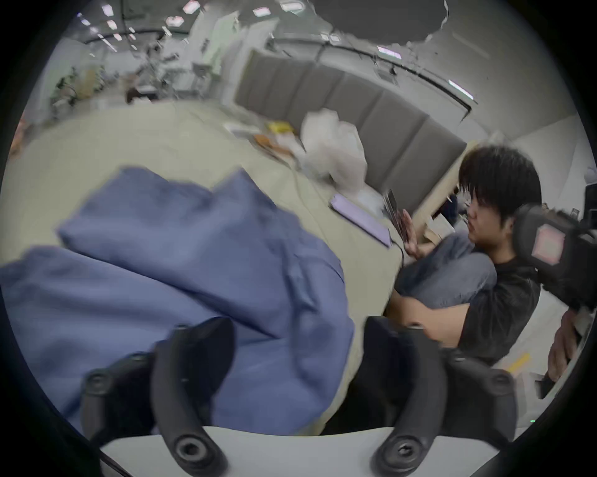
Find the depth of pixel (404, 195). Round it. 51cm
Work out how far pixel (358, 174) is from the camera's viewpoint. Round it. 43cm
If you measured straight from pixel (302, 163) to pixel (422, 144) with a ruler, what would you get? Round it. 40cm
